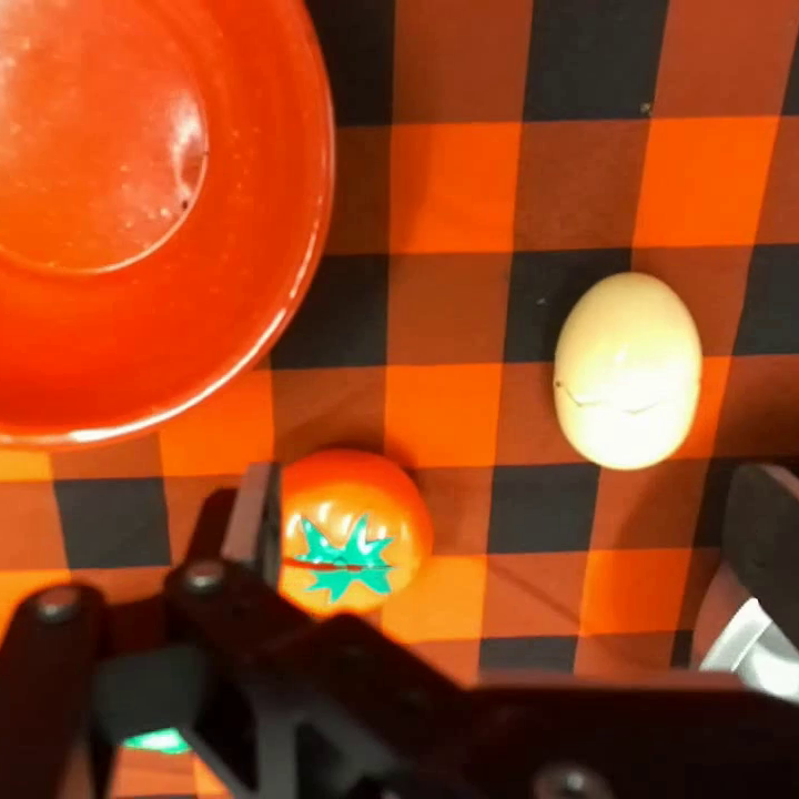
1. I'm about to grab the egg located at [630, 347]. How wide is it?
0.045 m
